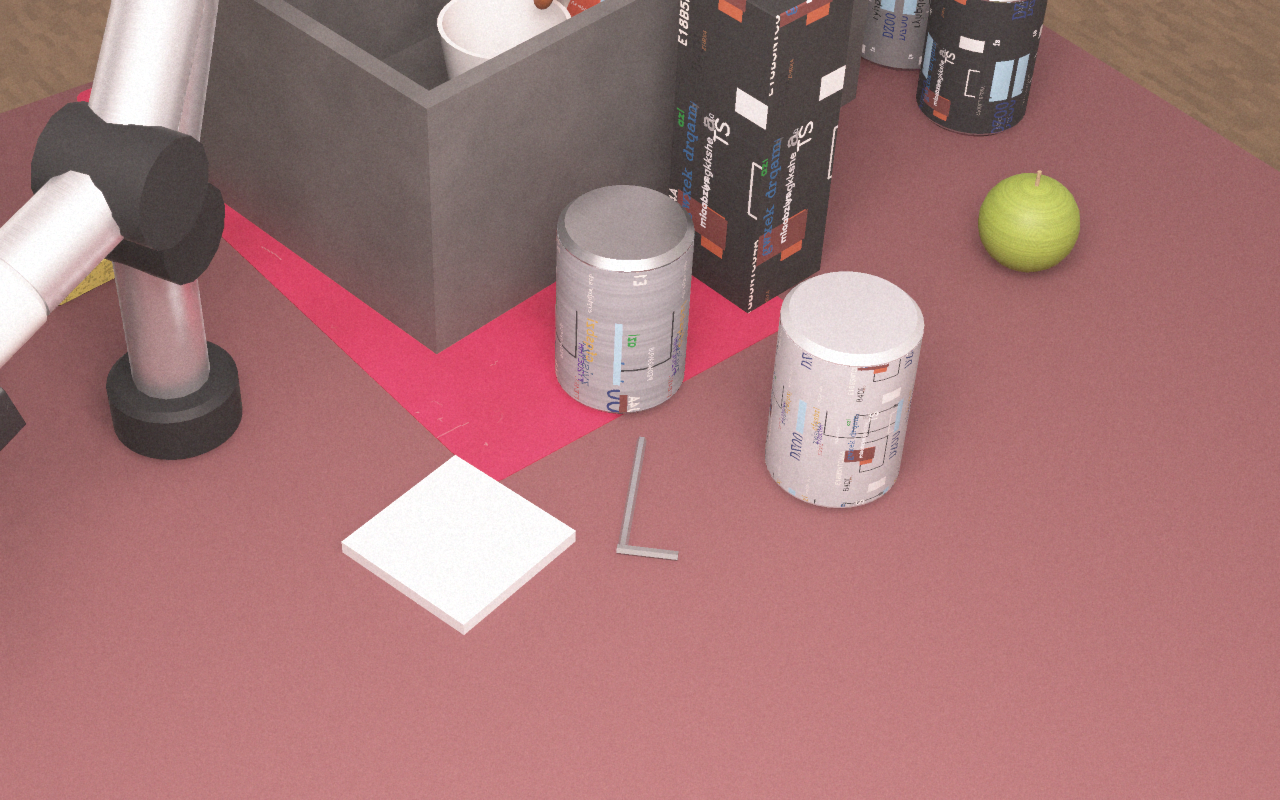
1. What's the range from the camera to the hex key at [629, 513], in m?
Somewhere near 1.08m.
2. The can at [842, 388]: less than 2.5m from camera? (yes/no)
yes
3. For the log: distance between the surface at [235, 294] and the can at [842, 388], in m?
Somewhere around 0.39m.
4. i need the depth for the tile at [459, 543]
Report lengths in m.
About 1.06m.
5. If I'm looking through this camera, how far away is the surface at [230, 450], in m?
Around 1.11m.
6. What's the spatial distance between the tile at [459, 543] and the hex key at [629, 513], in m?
Just about 0.09m.
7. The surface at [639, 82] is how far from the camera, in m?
The camera is 1.19m from the surface at [639, 82].
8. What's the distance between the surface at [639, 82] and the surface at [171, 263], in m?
The distance is about 0.31m.
